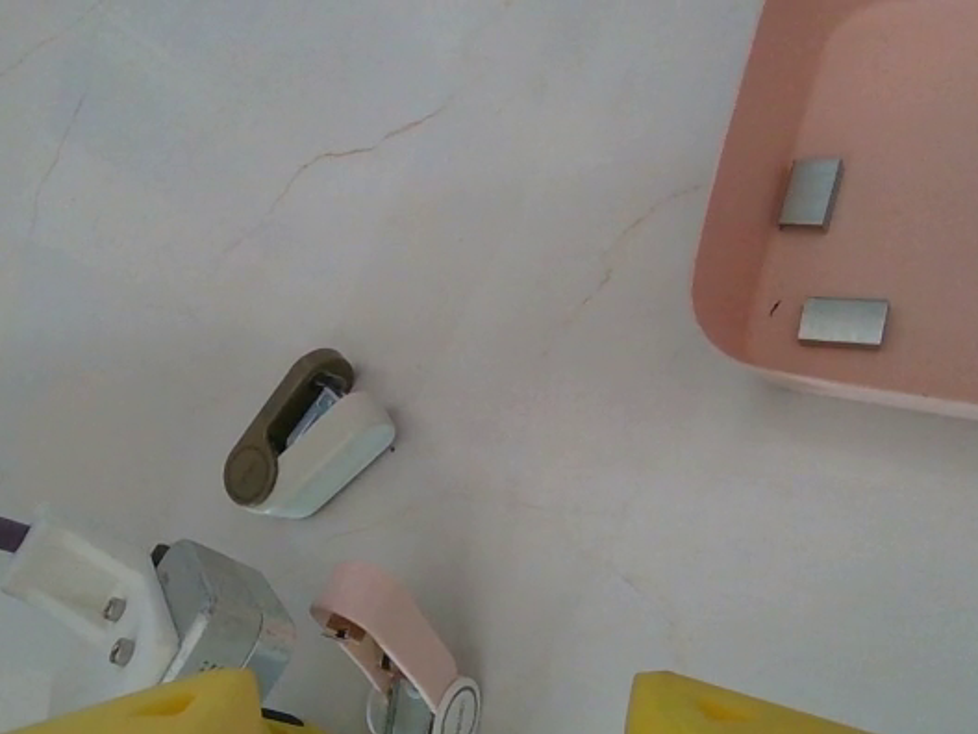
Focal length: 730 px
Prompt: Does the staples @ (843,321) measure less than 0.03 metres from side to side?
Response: Yes.

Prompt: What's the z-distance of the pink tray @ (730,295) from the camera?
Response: It's about 19.7 centimetres away.

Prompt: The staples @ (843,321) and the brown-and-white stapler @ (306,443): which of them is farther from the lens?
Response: That's the brown-and-white stapler.

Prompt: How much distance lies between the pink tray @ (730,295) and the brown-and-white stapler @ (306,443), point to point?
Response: Roughly 14.7 centimetres in a straight line.

